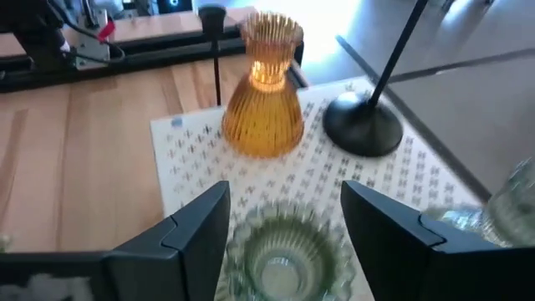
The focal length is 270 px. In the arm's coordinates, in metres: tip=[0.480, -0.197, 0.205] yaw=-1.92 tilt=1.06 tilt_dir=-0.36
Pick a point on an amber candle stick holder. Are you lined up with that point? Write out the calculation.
Amber candle stick holder: at (262, 118)
Going straight down, the gripper lands: below the image
Error right in the image ≈ -0.013 m
Error up in the image ≈ 0.089 m
Image right, in the arm's axes = (cos(yaw), sin(yaw)) = (cos(-1.92), sin(-1.92)) = (-0.342, -0.940)
Image up, in the arm's axes = (-sin(yaw), cos(yaw)) = (0.940, -0.342)
Move = error right * image right + error up * image up = -0.013 * (-0.342, -0.940) + 0.089 * (0.940, -0.342) = (0.088, -0.018) m
New position = tip + move = (0.480, -0.197) + (0.088, -0.018) = (0.568, -0.215) m
Length of the move = sqrt(0.088^2 + (-0.018)^2) = 0.090 m
Lined up (within 0.02 m)? 0.090 >= 0.02, so no
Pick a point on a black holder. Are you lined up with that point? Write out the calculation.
Black holder: at (363, 128)
Going straight down, the gripper lands: below the image
Error right in the image ≈ 0.067 m
Error up in the image ≈ 0.098 m
Image right, in the arm's axes = (cos(yaw), sin(yaw)) = (cos(-1.92), sin(-1.92)) = (-0.342, -0.940)
Image up, in the arm's axes = (-sin(yaw), cos(yaw)) = (0.940, -0.342)
Move = error right * image right + error up * image up = 0.067 * (-0.342, -0.940) + 0.098 * (0.940, -0.342) = (0.069, -0.096) m
New position = tip + move = (0.480, -0.197) + (0.069, -0.096) = (0.549, -0.293) m
Length of the move = sqrt(0.069^2 + (-0.096)^2) = 0.118 m
Lined up (within 0.02 m)? 0.118 >= 0.02, so no
